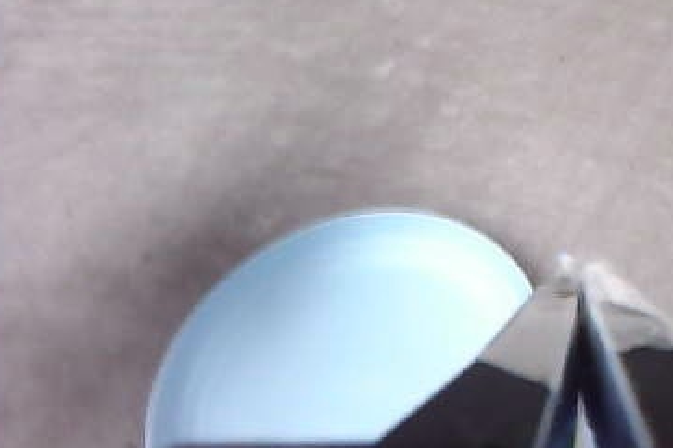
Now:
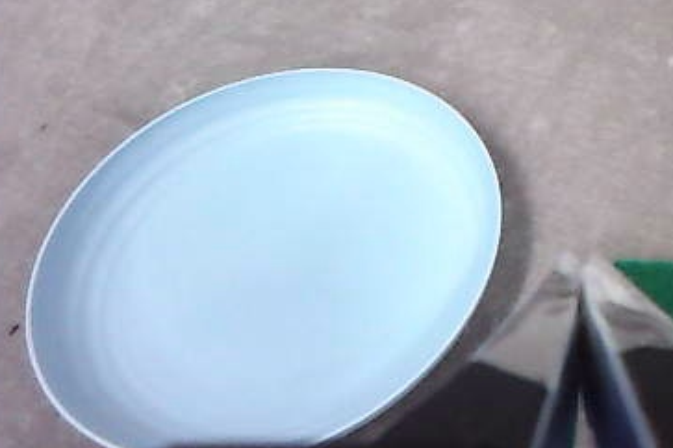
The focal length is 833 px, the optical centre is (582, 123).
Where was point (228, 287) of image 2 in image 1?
[314, 417]
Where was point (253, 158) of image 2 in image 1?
[331, 292]
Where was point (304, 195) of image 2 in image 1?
[376, 328]
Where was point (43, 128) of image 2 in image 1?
[149, 257]
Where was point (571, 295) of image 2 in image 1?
on the gripper
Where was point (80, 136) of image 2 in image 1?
[182, 265]
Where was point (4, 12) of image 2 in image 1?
[110, 142]
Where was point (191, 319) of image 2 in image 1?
hidden
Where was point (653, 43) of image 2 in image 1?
out of view
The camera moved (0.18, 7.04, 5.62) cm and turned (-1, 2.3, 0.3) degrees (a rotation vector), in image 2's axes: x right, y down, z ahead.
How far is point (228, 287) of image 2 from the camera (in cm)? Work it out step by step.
Match in image 1: (314, 417)
Lens distortion: small
Corrected for the turn = (314, 417) rotated by (1, -2.3, -0.3) degrees = (280, 406)
Shift in y = 406 − 287 = 119 px
Pixels from centre = 406 − 123 = 283 px
Depth = (focal length × move down − pixels from centre × move ahead) / shift = (833 × 7.04 − 283 × 5.62) / 119 = (5864.32 − 1590.46) / 119 = 4273.86 / 119 = 35.9 cm
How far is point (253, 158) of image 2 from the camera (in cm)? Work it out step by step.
Match in image 1: (331, 292)
Lens distortion: small
Corrected for the turn = (331, 292) rotated by (1, -2.3, -0.3) degrees = (296, 280)
Shift in y = 280 − 158 = 122 px
Pixels from centre = 280 − 123 = 157 px
Depth = (focal length × move down − pixels from centre × move ahead) / shift = (833 × 7.04 − 157 × 5.62) / 122 = (5864.32 − 882.34) / 122 = 4981.98 / 122 = 40.8 cm
